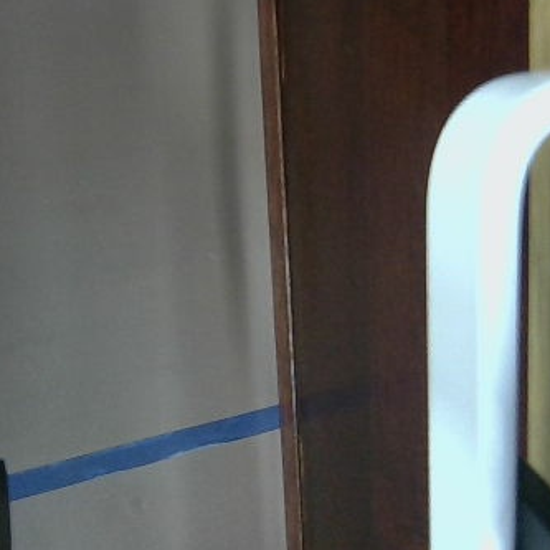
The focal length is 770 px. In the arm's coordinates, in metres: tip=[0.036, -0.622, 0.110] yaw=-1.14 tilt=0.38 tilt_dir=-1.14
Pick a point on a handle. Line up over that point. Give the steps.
Handle: pixel (469, 347)
Where the gripper would land: (93, 332)
Offset right in the image ≈ 0.025 m
Offset up in the image ≈ 0.036 m
Image right, in the arm's axes = (cos(yaw), sin(yaw)) = (cos(-1.14), sin(-1.14)) = (0.418, -0.909)
Image up, in the arm's axes = (-sin(yaw), cos(yaw)) = (0.909, 0.418)
Move = offset right × image right + offset up × image up = 0.025 × (0.418, -0.909) + 0.036 × (0.909, 0.418) = (0.043, -0.008) m
Goal = tip + move = (0.036, -0.622) + (0.043, -0.008) = (0.079, -0.630) m
Length of the move = √(0.043² + (-0.008)²) = 0.044 m
Lined up before moving (within 0.02 m)? 0.044 ≥ 0.02, so no
